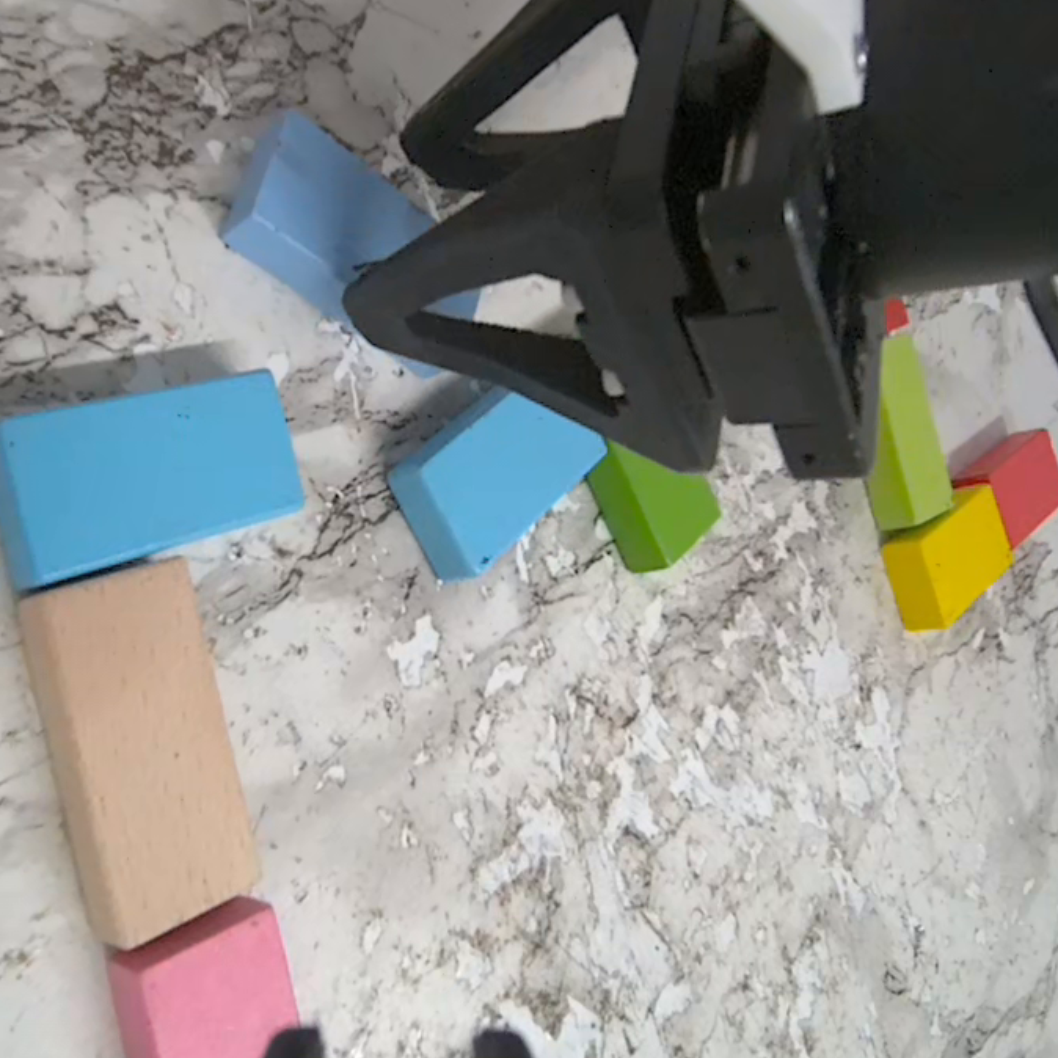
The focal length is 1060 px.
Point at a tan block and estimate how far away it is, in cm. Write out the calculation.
Pixel: (115, 633)
Endpoints: (55, 775), (226, 734)
Apparent span = sqrt((226 - 55)^2 + (775 - 734)^2) = 176 px
Physical span: about 3.1 cm
Distance from the camera = focal length * physical span / apparent span = 1060 * 3.1 / 176 = 18.7 cm
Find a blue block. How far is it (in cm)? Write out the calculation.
Pixel: (137, 476)
Endpoints: (122, 398), (162, 551)
Apparent span = sqrt((162 - 122)^2 + (551 - 398)^2) = 158 px
Physical span: about 2.8 cm
Distance from the camera = focal length * physical span / apparent span = 1060 * 2.8 / 158 = 18.8 cm
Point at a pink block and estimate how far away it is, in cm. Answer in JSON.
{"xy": [200, 992], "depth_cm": 18.8}
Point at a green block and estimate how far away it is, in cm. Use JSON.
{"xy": [660, 509], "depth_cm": 28.1}
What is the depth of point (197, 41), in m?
0.239
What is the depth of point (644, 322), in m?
0.166
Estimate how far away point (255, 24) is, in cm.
24.9
